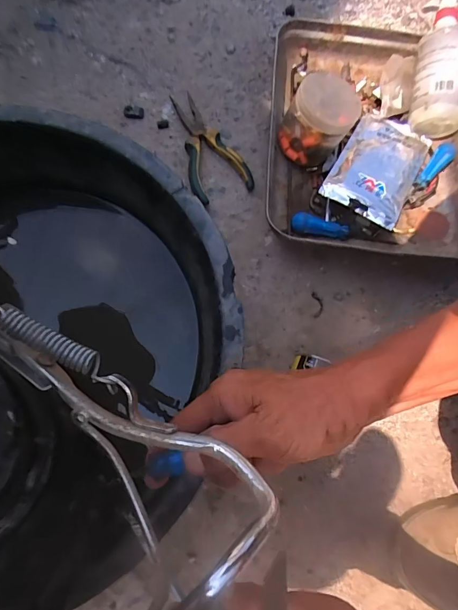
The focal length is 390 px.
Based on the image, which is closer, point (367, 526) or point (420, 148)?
point (367, 526)

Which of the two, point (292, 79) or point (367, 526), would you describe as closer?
point (367, 526)

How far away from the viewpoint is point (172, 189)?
378 millimetres

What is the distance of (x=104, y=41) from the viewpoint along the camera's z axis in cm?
60.6

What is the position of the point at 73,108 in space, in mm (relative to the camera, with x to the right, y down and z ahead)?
(-232, -295, 571)

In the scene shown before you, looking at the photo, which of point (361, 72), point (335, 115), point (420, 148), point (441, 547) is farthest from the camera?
point (361, 72)

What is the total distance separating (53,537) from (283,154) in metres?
0.49

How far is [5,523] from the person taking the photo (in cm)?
21.5

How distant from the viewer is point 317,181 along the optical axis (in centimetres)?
54.0

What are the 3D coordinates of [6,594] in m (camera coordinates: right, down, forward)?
(-0.103, 0.134, 0.184)

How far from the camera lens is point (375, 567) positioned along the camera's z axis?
16.83 inches

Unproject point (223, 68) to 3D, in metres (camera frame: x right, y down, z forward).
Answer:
(-0.009, -0.377, 0.603)

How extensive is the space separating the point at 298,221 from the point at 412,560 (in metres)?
0.40

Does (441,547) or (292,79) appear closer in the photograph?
(441,547)

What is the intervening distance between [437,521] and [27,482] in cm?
39.9

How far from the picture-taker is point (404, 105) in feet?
1.83

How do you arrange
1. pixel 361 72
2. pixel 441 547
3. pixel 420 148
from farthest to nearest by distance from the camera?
pixel 361 72, pixel 420 148, pixel 441 547

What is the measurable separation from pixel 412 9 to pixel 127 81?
1.690 feet

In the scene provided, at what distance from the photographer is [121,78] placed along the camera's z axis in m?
0.58

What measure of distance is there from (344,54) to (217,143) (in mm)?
251

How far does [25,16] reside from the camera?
619 millimetres

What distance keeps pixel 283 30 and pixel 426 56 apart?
7.88 inches

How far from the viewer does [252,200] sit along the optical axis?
543 millimetres
